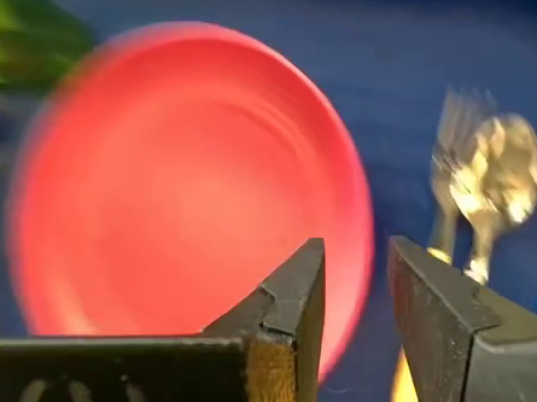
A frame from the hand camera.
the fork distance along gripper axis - 134 mm
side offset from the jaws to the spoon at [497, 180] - 86 mm right
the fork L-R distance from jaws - 74 mm right
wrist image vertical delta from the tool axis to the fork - 18 mm up
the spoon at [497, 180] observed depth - 217 mm
